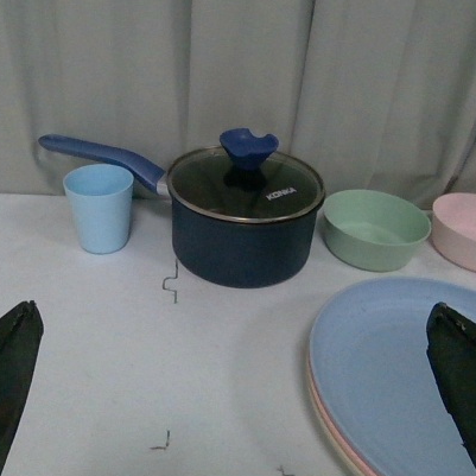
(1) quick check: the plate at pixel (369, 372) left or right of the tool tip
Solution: Looks like right.
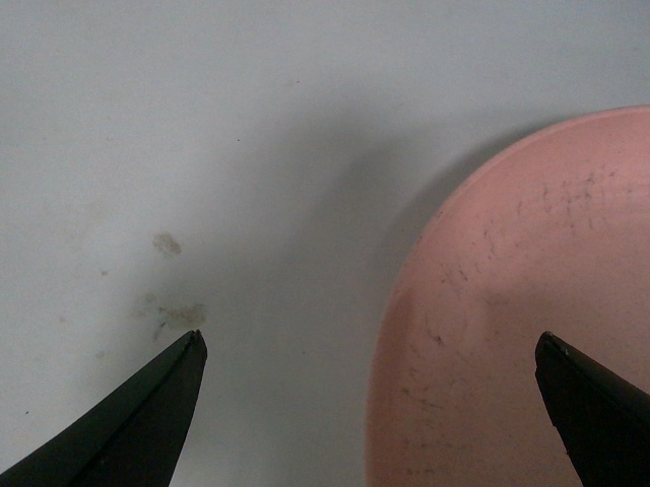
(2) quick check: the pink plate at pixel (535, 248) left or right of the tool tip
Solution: Looks like right.
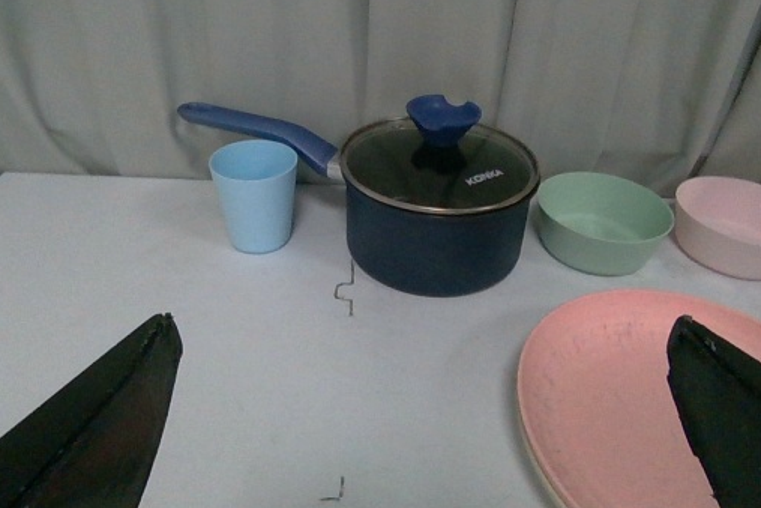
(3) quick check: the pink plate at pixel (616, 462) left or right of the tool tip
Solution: Looks like right.
